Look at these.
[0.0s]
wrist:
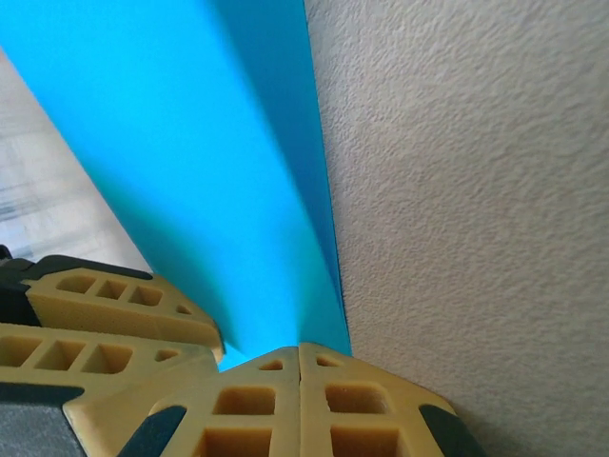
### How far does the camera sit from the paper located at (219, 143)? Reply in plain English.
Somewhere near 6.9 centimeters.

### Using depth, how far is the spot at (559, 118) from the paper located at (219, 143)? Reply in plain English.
Around 5.2 centimeters.

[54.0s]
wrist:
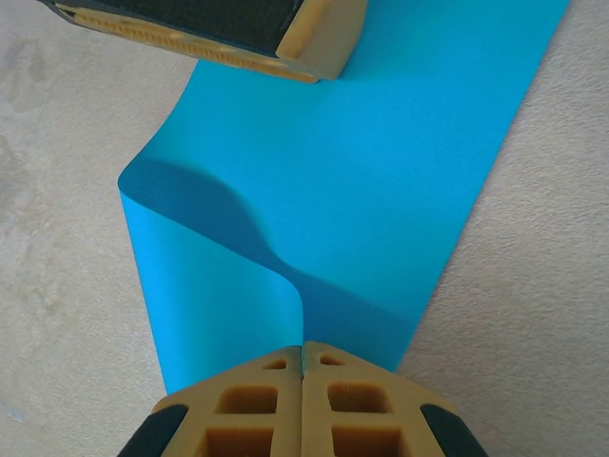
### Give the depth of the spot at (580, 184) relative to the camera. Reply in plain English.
It's roughly 8.3 centimeters from the lens.

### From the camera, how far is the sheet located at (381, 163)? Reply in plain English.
It's about 9.7 centimeters away.

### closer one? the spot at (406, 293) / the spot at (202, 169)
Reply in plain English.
The spot at (406, 293).

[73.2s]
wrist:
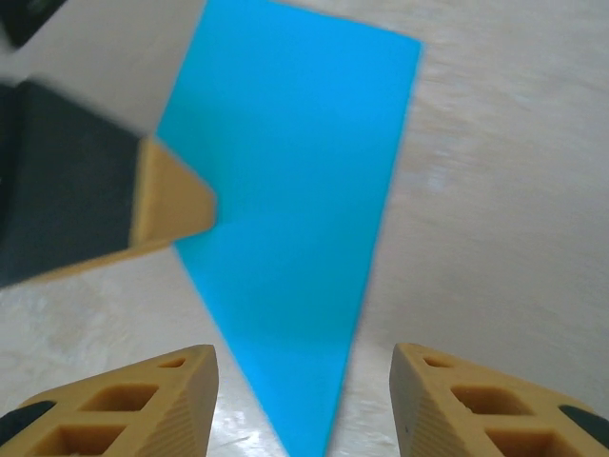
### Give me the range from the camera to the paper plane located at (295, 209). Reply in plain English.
Approximately 17.4 centimeters.

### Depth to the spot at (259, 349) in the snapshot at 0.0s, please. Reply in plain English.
The spot at (259, 349) in the snapshot at 0.0s sits about 10.6 centimeters away.

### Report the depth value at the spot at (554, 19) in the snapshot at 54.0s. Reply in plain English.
Close to 8.8 centimeters.

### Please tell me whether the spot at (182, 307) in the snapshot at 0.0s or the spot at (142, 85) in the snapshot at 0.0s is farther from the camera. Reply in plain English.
The spot at (182, 307) in the snapshot at 0.0s is deeper.

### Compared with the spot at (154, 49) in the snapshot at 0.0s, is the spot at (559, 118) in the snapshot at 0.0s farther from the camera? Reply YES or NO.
NO

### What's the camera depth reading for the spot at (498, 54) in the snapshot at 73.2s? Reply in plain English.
Depth: 15.9 centimeters.

